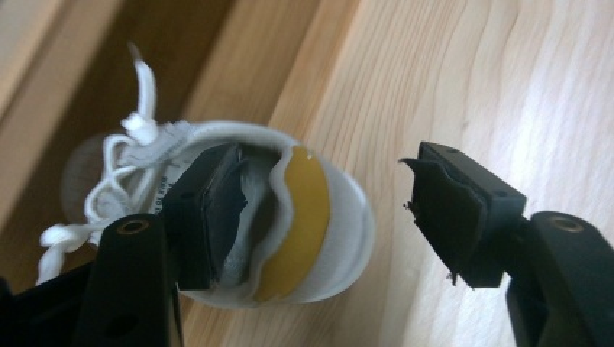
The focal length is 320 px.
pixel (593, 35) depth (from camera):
16.1 centimetres
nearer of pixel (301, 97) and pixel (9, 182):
Pixel (301, 97)
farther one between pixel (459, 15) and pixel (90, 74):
Pixel (90, 74)
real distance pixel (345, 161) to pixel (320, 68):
5.8 centimetres
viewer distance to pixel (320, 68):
18.7 centimetres
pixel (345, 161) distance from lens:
17.5 centimetres
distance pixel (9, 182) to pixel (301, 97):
21.0 centimetres
